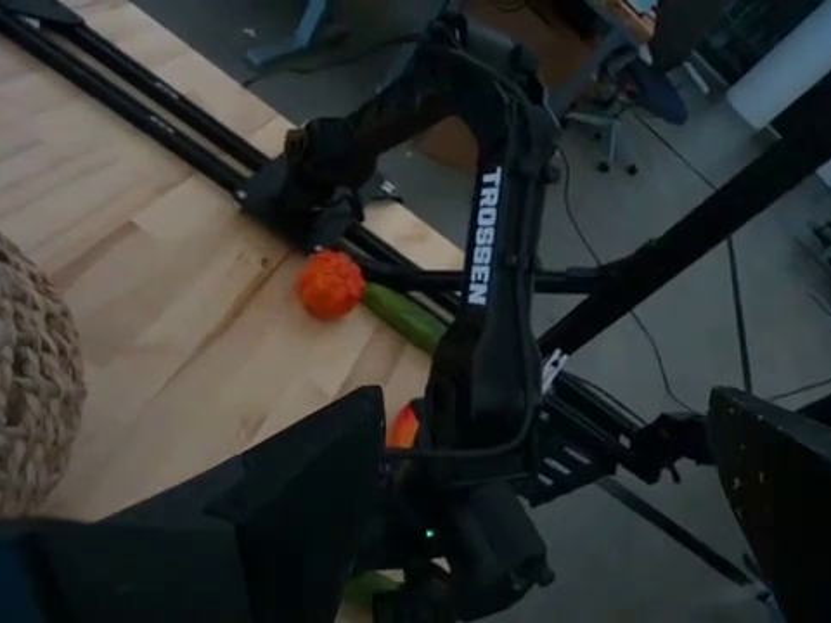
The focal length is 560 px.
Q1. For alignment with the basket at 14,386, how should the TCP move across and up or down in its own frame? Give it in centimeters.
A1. Left 26.0 centimeters and down 7.6 centimeters.

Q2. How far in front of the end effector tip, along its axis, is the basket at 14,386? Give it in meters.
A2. 0.157 meters.

